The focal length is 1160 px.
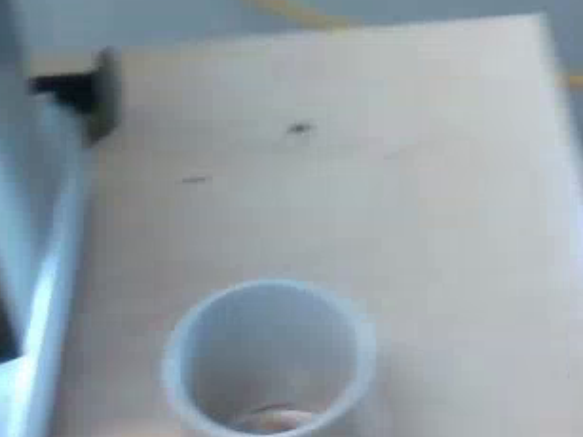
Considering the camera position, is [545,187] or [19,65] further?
[545,187]

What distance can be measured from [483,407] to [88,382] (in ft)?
0.63

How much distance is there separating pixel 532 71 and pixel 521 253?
0.16m

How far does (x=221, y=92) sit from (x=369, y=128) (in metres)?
0.10

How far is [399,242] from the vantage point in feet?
2.09

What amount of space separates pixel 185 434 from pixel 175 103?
0.32 meters

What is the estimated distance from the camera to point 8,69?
539 millimetres

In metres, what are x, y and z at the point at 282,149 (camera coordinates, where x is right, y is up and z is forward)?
(-0.006, 0.042, 0.699)

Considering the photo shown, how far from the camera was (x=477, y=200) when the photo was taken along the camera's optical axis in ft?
2.15

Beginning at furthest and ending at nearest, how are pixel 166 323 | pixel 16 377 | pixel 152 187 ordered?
pixel 152 187 > pixel 166 323 > pixel 16 377

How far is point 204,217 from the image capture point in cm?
66.0

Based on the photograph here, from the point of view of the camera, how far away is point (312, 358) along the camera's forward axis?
1.654ft

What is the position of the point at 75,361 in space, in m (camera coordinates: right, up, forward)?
(-0.110, -0.073, 0.589)

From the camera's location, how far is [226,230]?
65.1cm

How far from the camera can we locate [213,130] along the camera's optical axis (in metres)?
0.72

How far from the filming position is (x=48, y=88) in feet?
2.38

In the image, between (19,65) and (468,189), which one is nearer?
(19,65)

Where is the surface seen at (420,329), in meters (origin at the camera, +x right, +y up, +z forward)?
(0.065, -0.056, 0.592)

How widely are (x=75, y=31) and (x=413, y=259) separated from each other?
33.31 inches

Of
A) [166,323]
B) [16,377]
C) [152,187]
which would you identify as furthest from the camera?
[152,187]

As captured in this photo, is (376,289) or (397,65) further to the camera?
(397,65)

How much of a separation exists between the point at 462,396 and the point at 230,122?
0.24 metres

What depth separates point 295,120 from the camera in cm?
71.6
